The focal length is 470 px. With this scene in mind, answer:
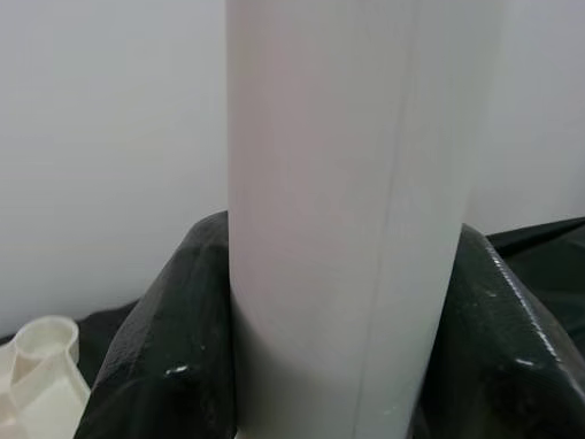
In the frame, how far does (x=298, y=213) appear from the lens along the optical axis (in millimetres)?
57

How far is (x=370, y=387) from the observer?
64 millimetres

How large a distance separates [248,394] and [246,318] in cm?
1.3

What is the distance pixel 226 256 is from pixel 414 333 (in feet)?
0.097

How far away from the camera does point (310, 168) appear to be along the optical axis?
0.182ft

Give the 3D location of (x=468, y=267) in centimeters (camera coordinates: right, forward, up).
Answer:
(2.5, 6.9, -0.7)

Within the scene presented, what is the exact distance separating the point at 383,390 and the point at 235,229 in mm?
30

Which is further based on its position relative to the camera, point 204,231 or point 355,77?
point 204,231

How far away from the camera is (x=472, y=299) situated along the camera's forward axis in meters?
0.064

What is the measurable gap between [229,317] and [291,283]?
0.045ft

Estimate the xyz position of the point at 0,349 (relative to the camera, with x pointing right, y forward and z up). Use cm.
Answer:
(-29.6, 46.9, -13.2)

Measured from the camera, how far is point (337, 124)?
5.4 cm

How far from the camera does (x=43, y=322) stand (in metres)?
0.465

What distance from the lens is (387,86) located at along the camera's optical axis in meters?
0.053

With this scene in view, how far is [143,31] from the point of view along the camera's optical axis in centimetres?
44.9

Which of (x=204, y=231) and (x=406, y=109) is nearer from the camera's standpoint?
(x=406, y=109)

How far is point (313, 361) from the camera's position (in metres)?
0.063

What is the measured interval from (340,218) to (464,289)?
2.3 cm

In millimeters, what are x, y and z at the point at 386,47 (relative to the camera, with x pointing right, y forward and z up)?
(11, 53, 19)
